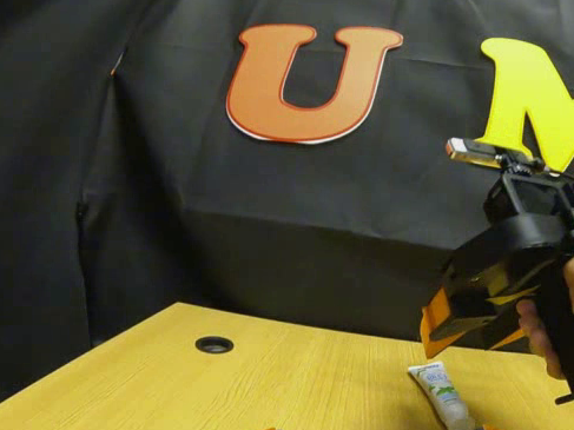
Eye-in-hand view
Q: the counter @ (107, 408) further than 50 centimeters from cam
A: no
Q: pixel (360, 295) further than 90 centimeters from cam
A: no
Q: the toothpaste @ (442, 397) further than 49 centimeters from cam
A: no
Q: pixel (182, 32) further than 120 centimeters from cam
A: no
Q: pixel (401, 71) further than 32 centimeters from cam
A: yes
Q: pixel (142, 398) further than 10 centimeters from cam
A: yes
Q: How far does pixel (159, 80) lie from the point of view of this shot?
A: 65.2 centimeters
